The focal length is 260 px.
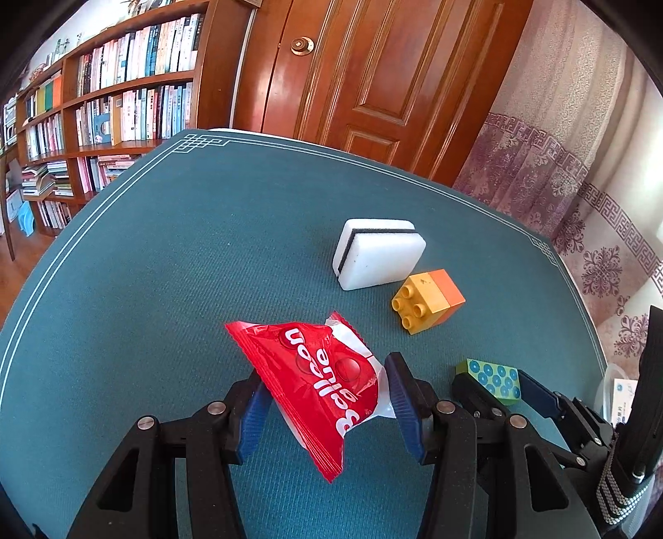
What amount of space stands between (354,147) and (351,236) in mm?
772

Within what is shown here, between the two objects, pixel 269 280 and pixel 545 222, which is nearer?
pixel 269 280

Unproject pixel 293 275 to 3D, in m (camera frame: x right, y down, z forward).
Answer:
(-0.030, -0.012, 0.188)

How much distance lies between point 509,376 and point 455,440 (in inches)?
5.68

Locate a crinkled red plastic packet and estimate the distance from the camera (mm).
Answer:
[319,382], 93 mm

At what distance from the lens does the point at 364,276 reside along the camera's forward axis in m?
0.181

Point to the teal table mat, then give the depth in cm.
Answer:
(187, 270), 16.6 cm

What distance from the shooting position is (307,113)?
70.1cm

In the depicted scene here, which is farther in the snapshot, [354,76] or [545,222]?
[354,76]

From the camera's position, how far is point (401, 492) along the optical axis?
0.108m

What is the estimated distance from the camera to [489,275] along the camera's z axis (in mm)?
258

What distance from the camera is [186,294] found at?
0.506 feet

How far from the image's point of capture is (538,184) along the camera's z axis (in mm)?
386

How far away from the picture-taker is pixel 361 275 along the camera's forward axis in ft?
0.585

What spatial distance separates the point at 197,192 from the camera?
0.223 meters

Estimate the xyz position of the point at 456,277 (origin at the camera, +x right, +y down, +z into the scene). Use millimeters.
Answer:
(124, -14, 237)

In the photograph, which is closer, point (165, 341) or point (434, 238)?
point (165, 341)

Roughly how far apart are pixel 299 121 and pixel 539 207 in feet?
2.489

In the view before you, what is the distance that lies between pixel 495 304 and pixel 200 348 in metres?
0.269
